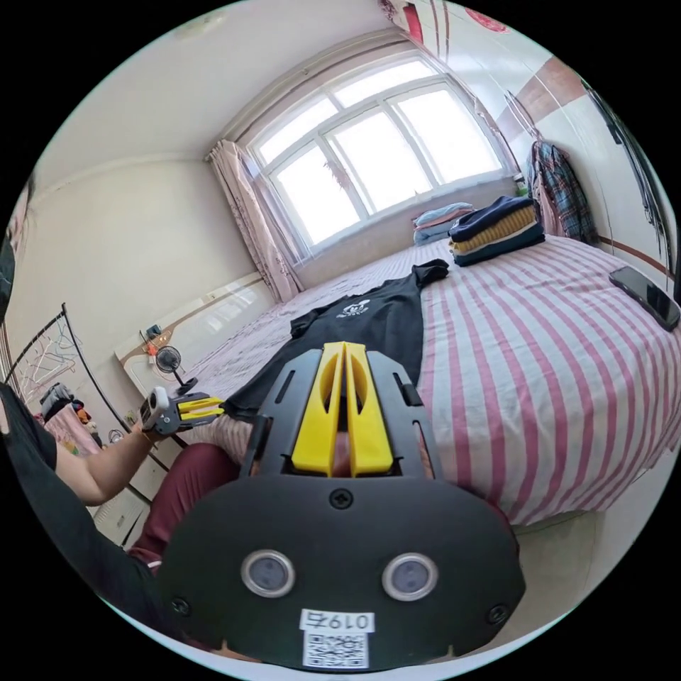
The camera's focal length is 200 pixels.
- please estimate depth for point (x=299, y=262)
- 216.2 centimetres
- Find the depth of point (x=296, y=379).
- 8.9 centimetres
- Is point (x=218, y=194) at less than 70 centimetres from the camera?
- nope
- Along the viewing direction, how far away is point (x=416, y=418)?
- 7.2 centimetres
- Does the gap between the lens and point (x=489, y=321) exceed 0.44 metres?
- nope
